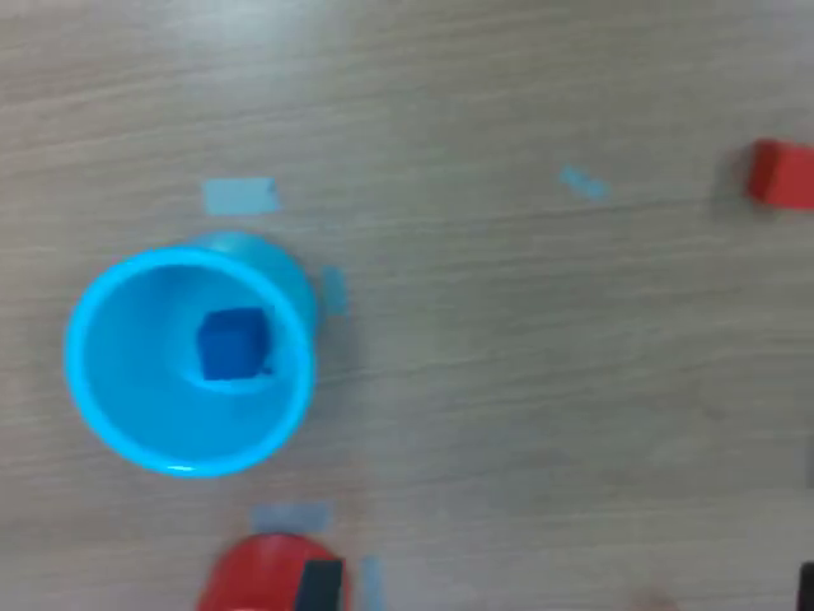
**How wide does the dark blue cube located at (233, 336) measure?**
1.4 in

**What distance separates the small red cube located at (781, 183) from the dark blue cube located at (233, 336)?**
9.8 in

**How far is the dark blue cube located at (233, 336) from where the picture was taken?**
14.0 in

